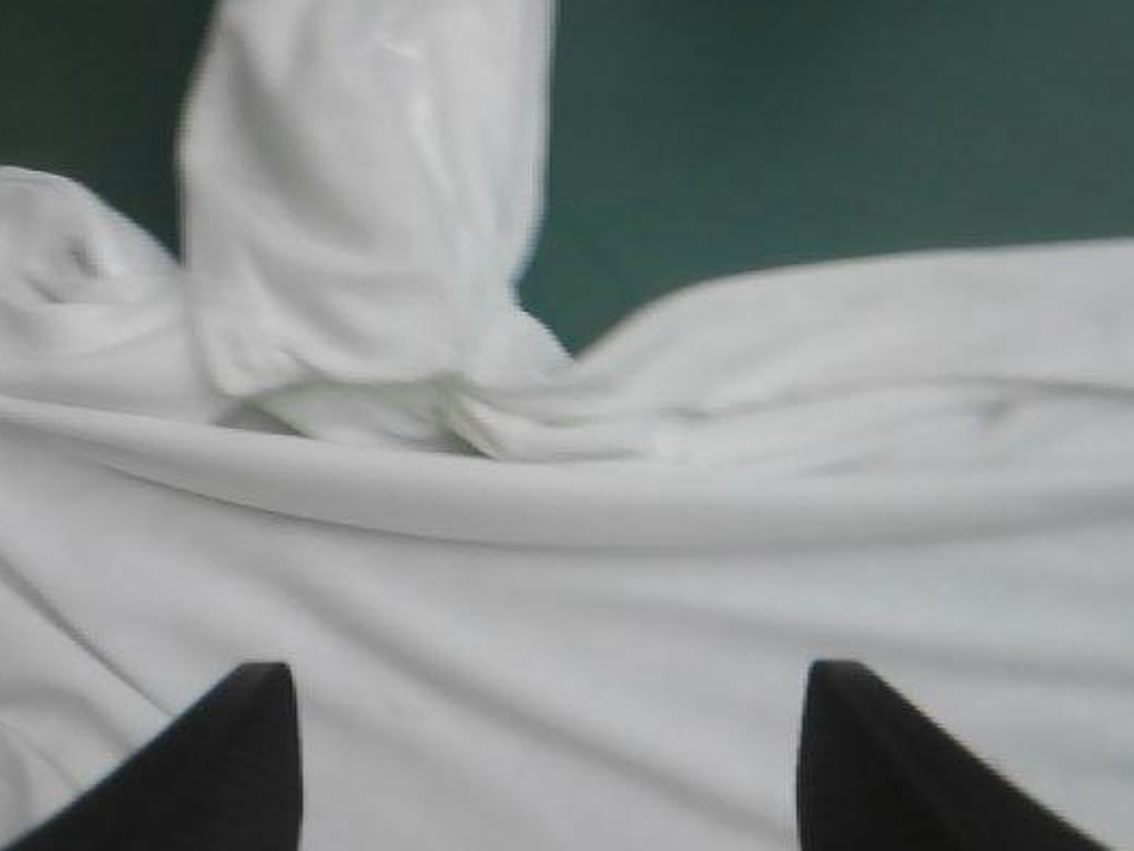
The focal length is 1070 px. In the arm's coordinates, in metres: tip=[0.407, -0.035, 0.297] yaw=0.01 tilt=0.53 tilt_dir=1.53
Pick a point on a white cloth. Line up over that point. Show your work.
White cloth: at (957, 470)
Going straight down, the gripper lands at: (538, 671)
Offset right in the image ≈ 0.137 m
Offset up in the image ≈ 0.060 m
Image right, in the arm's axes = (cos(yaw), sin(yaw)) = (cos(0.01), sin(0.01)) = (1.000, 0.010)
Image up, in the arm's axes = (-sin(yaw), cos(yaw)) = (-0.010, 1.000)
Move = offset right × image right + offset up × image up = 0.137 × (1.000, 0.010) + 0.060 × (-0.010, 1.000) = (0.136, 0.061) m
Target = tip + move = (0.407, -0.035) + (0.136, 0.061) = (0.543, 0.026) m
Length of the move = √(0.136² + 0.061²) = 0.149 m
Already lined up (within 0.02 m)? 0.149 ≥ 0.02, so no
